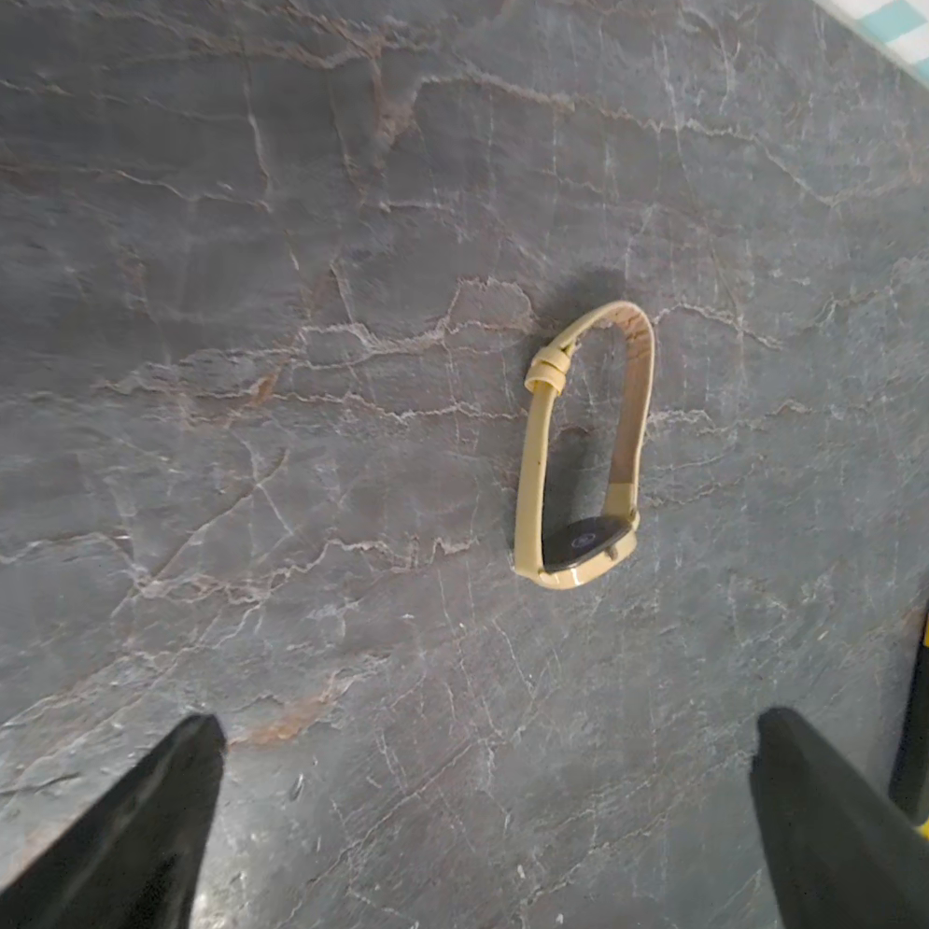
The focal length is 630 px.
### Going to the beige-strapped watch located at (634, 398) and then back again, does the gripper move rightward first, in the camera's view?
yes

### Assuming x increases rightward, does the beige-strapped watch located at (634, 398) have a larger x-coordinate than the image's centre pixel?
yes

